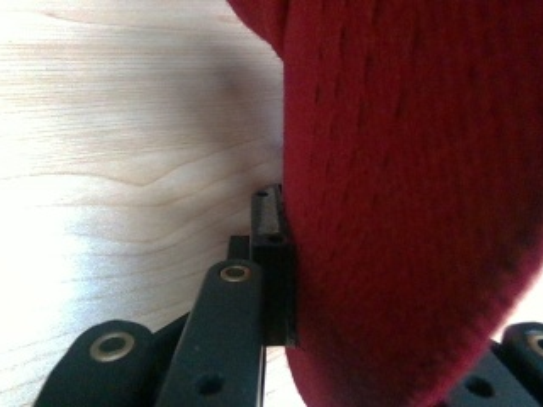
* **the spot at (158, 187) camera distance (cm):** 14
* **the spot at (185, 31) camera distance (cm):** 20
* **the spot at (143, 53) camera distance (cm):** 18
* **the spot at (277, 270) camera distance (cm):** 9
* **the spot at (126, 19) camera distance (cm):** 19
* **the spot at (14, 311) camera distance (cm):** 11
